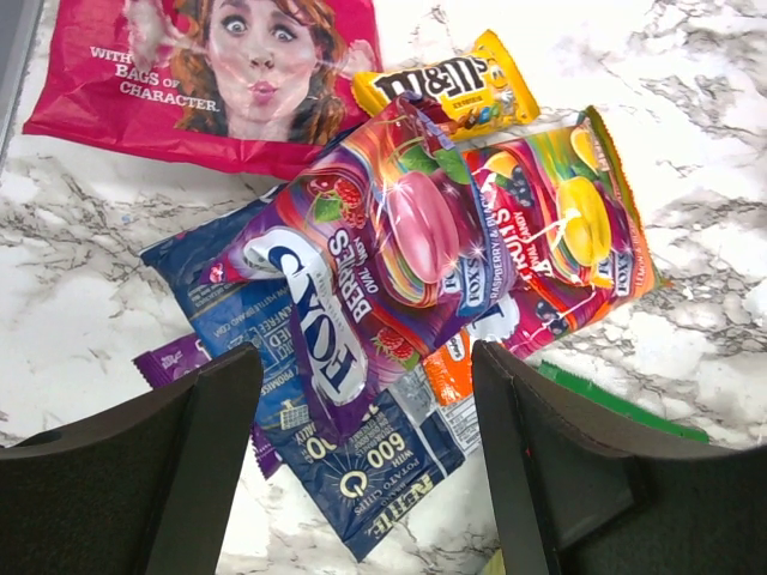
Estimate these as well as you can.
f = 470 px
### the snacks at (396, 252) or the orange-edged packet at (563, 229) closer to fingers
Reply in plain English.
Go with the snacks.

### Work out how far left or right the purple packet at (349, 301) is from the claw. Measure in inches. Reply in plain English.
Probably 0.4 inches to the left.

### With a tolerance of 1 inch, is the gripper pointed at the yellow packet at (479, 84)? Reply YES or NO.
NO.

### How far away from the viewer does the yellow packet at (479, 84) sit in inches? Reply in plain English.
Close to 11.0 inches.

### so is the pink-red bag at (133, 108) left of the tool tip or what
Reply YES or NO.
YES.

### Along the gripper's pointing direction, would the purple packet at (349, 301) lie beyond a 0.9 inches advance? Reply YES or NO.
YES.

### Say how far the tool tip is from the dark blue packet at (373, 480). Measure in inches. Reply in plain English.
Something like 5.3 inches.

